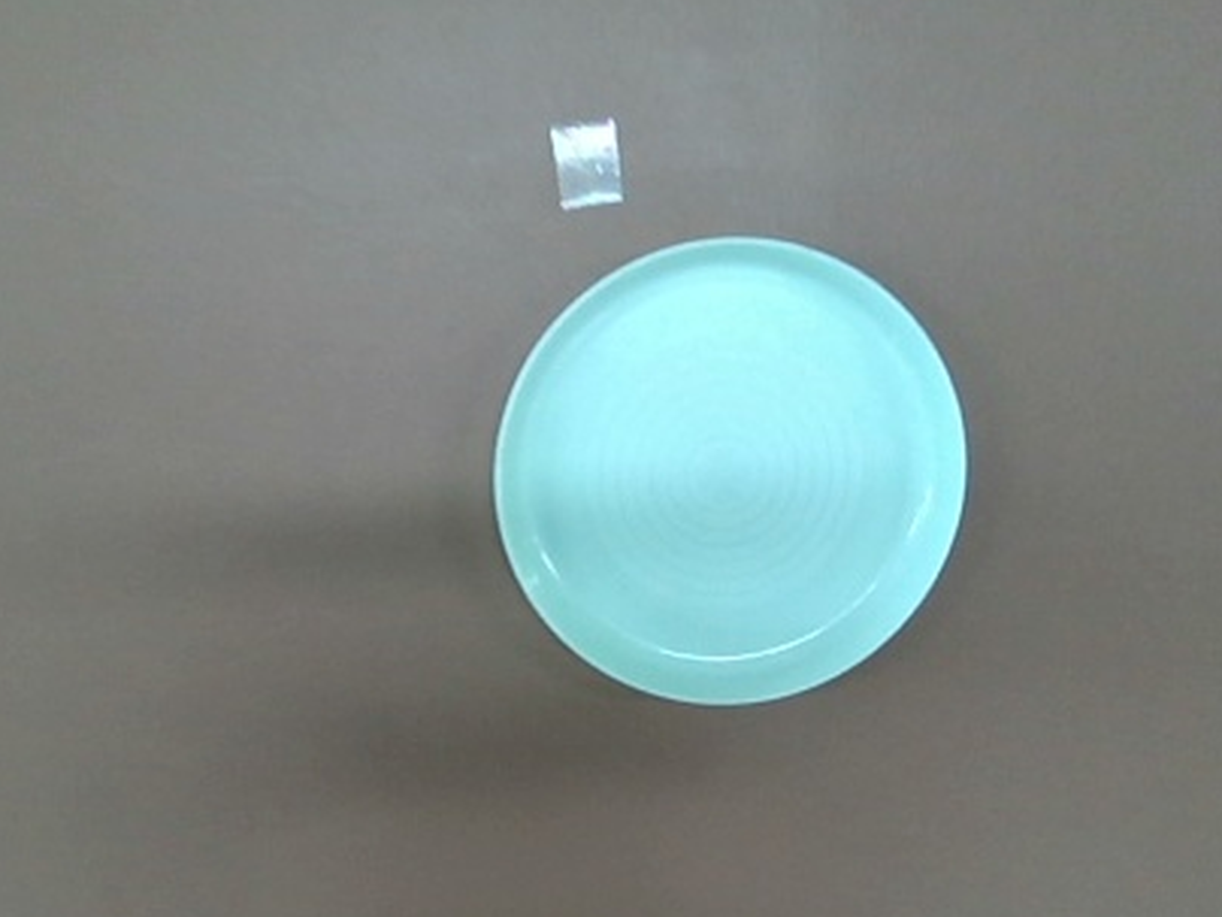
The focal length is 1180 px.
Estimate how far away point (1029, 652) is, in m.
0.492
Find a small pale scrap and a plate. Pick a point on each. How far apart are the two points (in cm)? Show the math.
Small pale scrap: pixel (585, 146), depth: about 44.5 cm
Plate: pixel (733, 440), depth: about 46.9 cm
Difference across the image: about 12.4 cm
Depth difference = 46.9 - 44.5 = 2.4 cm
Straight-line distance = sqrt(difference across the image^2 + depth difference^2) = sqrt(12.4^2 + 2.4^2) = 12.6 cm
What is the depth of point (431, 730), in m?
0.504
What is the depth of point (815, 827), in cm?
51.3
